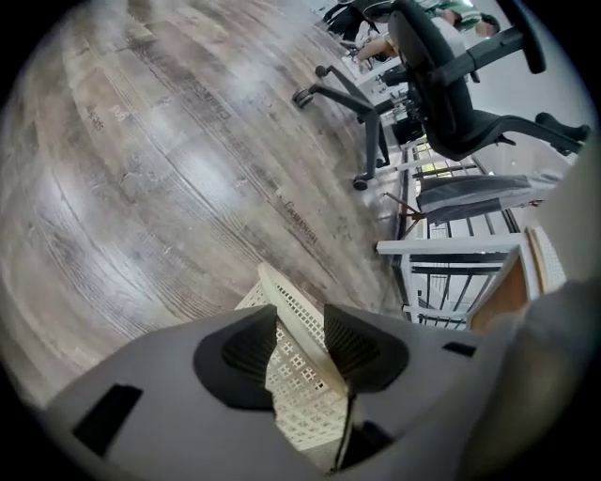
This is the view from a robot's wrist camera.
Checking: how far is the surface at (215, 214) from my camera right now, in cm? I'd say 24.5 cm.
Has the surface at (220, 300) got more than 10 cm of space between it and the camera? yes
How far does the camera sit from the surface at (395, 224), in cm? That's 101.8 cm.
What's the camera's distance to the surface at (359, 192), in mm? The surface at (359, 192) sits about 609 mm away.
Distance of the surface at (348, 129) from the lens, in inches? 23.8 in.
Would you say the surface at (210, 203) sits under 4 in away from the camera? no
